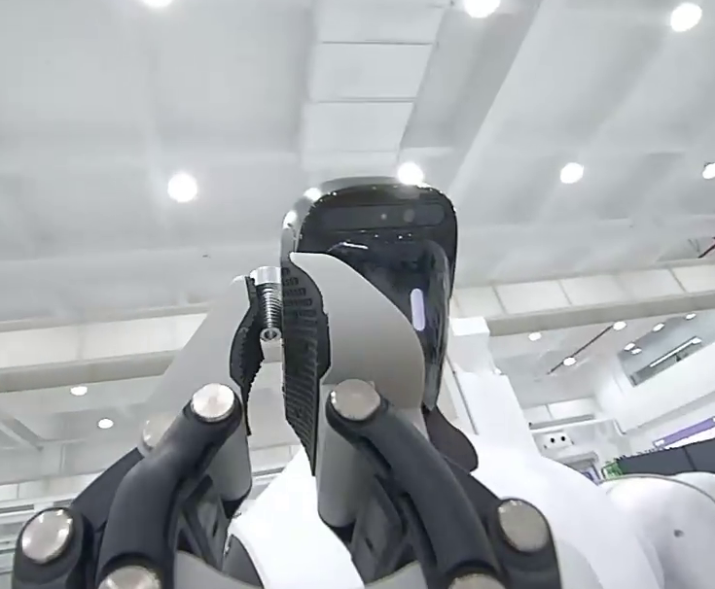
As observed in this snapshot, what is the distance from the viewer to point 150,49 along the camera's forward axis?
2.970 meters

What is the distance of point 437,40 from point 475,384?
3.485 metres

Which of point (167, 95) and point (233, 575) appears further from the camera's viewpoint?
point (167, 95)

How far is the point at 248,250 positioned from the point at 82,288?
1775 millimetres

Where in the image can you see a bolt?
(268, 305)

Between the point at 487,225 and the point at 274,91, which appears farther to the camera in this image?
the point at 487,225

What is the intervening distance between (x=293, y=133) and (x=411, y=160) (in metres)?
1.162

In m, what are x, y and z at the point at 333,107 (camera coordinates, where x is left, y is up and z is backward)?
(0.219, 1.438, -3.570)

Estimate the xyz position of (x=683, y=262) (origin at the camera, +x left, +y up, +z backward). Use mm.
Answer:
(-4233, 409, -6341)

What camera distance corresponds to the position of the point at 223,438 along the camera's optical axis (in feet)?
0.266

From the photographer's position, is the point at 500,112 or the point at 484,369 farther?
the point at 484,369

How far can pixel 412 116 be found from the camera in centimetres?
400.0

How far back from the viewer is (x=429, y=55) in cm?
339.5

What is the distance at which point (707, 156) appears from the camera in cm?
512.7

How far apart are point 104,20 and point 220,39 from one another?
0.723 meters

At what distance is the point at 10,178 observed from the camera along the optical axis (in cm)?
346.9

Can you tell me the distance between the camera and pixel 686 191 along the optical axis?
18.234 ft

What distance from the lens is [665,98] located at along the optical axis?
14.310 ft
